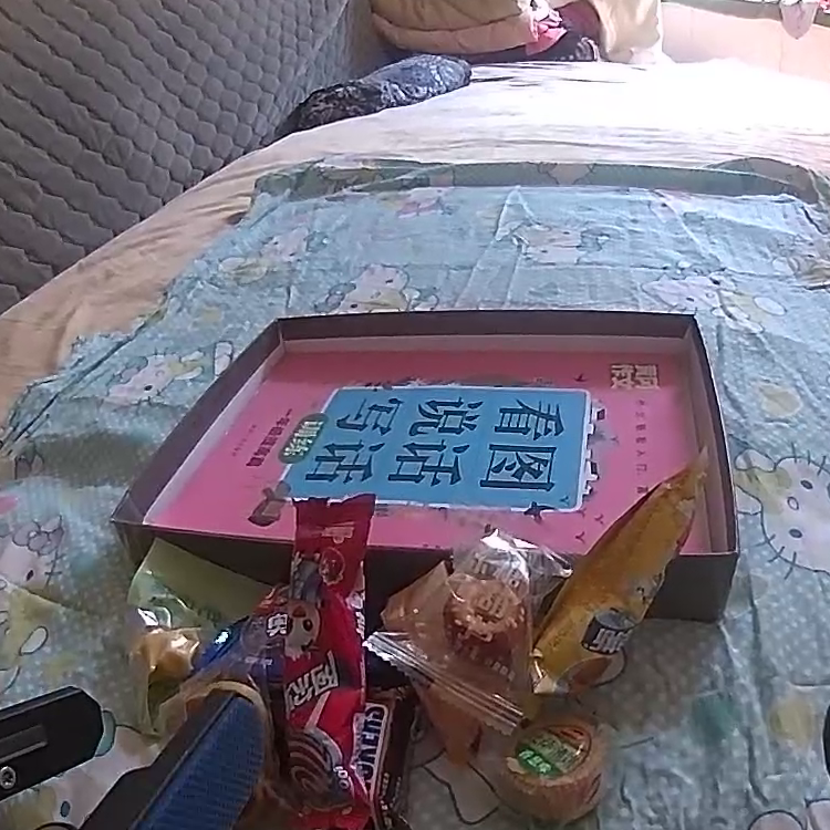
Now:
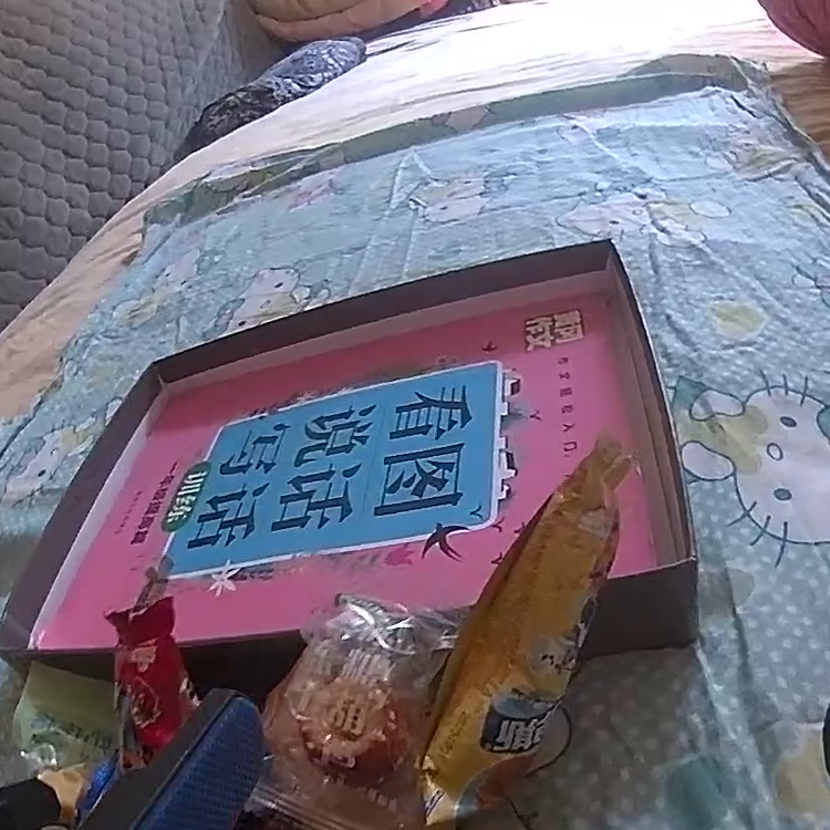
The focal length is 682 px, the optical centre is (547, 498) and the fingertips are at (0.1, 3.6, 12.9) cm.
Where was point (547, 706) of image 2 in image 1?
[631, 624]
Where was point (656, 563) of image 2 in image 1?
[712, 552]
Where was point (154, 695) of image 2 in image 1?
[343, 563]
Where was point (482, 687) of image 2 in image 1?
[586, 605]
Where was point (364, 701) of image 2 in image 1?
[506, 596]
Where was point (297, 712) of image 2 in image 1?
[456, 595]
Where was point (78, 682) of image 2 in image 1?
[197, 563]
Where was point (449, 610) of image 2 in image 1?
[562, 553]
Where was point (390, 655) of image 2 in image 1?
[528, 569]
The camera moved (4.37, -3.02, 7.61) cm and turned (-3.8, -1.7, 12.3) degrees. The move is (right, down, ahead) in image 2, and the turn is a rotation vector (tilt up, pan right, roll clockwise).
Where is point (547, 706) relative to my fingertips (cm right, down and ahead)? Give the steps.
In image 1: (631, 624)
Lens distortion: small
With the camera's turn undone = (631, 624) rotated by (3.8, 1.7, -12.3) degrees = (671, 556)
Shift in y = 556 - 706 = -150 px
Pixels from centre = 556 - 498 = 58 px
Depth = (focal length * move down - pixels from centre * move ahead) / shift = (682 * (-3.02) - 58 * 7.61) / (-150) = (-2059.64 - 441.38) / (-150) = -2501.02 / (-150) = 16.7 cm
Right of the camera ~ 0.0 cm
Down from the camera ~ 5.3 cm
From the fingertips = (right, down, depth) - fingertips = (0.0, 5.3, 16.7) - (0.1, 3.6, 12.9) = (-0.1, 1.7, 3.8) cm
Would closing now pinch that exact spot? no
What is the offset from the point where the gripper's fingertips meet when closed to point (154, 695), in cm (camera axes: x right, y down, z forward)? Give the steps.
In image 1: (343, 563)
Lens distortion: too large to triangulate
Estimated depth ~ 15.0 cm
Right of the camera ~ -10.2 cm
Down from the camera ~ 5.1 cm
From the fingertips = (right, down, depth) - fingertips = (-10.2, 5.1, 15.0) - (0.1, 3.6, 12.9) = (-10.3, 1.5, 2.1) cm
Would closing now pinch that exact spot? no
